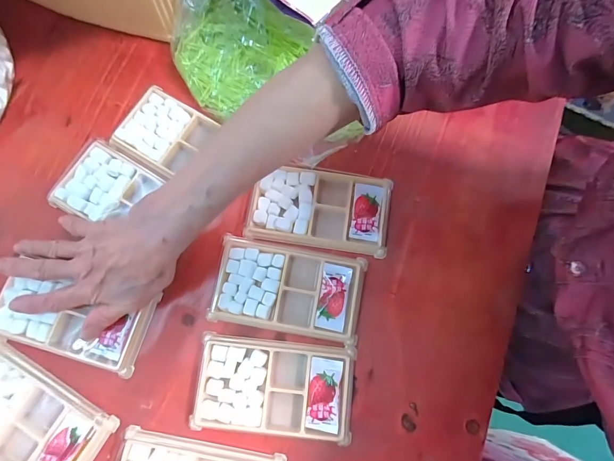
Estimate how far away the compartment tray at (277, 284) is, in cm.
32.0
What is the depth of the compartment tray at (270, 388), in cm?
30.2
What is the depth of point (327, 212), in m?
0.33
